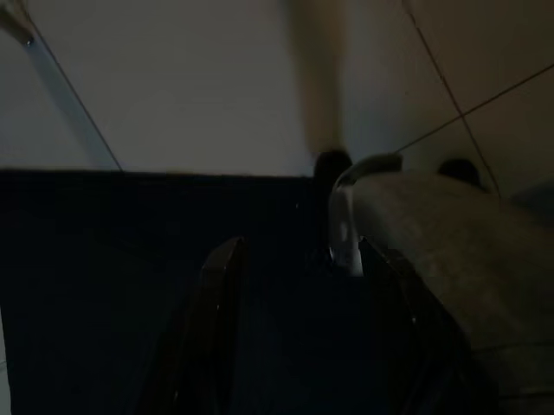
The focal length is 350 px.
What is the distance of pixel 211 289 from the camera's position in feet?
0.265

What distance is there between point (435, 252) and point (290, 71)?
0.493 meters

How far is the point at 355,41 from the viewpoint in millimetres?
545

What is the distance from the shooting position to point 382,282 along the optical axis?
0.093m

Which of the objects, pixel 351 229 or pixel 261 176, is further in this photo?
pixel 261 176

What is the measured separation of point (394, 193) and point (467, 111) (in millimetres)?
476

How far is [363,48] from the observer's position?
548 millimetres

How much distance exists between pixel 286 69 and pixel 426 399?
0.551 m

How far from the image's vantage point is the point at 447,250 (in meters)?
0.123

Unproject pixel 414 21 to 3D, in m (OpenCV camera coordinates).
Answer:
(0.213, -0.291, 0.535)

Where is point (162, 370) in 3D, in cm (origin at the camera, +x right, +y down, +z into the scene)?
(-2.2, 3.1, 6.5)

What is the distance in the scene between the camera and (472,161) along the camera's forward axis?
578 millimetres

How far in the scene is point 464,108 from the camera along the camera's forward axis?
560 millimetres

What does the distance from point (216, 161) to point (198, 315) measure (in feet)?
1.732

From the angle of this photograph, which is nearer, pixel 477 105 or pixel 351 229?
pixel 351 229

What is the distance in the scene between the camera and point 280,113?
1.872 ft

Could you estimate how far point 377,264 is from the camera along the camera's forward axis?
97mm

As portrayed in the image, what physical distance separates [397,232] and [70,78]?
24.63 inches

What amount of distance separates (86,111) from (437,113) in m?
0.587

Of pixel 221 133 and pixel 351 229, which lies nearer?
pixel 351 229

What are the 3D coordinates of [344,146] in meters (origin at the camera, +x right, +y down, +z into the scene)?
(0.111, -0.102, 0.578)
